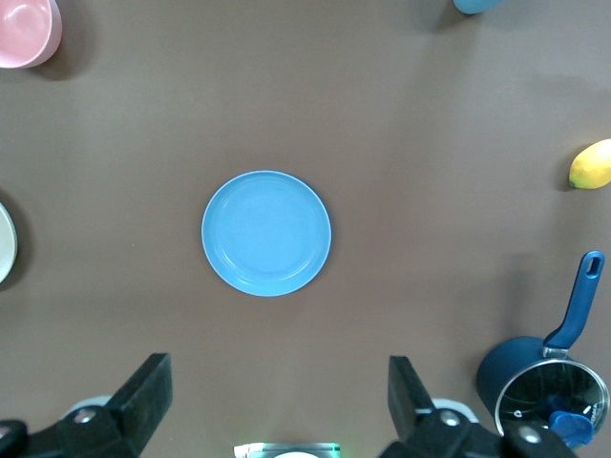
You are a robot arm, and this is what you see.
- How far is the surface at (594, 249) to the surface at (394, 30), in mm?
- 468 mm
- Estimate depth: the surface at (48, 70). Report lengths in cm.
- 54.6 cm
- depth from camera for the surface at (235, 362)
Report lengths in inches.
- 25.3 in
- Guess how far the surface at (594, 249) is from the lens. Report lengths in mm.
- 590 mm
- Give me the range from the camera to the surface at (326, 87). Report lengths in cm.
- 54.4 cm
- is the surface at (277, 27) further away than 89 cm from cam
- no
